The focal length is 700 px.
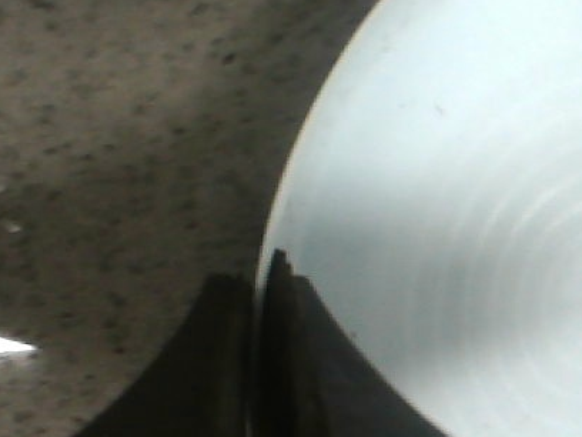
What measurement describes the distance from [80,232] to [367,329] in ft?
0.22

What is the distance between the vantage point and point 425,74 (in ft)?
0.49

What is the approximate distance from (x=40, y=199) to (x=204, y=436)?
0.09 metres

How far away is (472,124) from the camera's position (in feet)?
0.51

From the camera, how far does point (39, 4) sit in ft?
0.47

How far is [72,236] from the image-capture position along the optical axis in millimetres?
151

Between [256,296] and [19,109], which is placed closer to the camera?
[256,296]

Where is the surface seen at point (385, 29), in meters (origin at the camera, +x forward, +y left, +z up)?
(0.145, -0.020, 0.039)

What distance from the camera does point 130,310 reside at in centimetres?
15.6

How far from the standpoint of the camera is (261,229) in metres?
0.16

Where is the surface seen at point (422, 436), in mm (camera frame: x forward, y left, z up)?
(76, -14, -22)

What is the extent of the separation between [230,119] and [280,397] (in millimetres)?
78

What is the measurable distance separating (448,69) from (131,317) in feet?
0.29

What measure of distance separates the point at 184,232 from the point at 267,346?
0.05m

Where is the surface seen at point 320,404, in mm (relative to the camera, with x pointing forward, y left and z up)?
(80, -3, -21)

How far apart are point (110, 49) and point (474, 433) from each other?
0.394 feet

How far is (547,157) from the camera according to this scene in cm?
16.2

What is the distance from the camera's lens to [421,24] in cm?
14.7

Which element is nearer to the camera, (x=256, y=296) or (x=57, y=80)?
(x=256, y=296)

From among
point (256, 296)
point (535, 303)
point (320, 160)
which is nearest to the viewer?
point (256, 296)

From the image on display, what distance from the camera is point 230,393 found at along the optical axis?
0.08 meters

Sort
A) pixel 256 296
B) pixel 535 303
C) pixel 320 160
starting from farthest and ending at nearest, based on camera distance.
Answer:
pixel 535 303 > pixel 320 160 > pixel 256 296
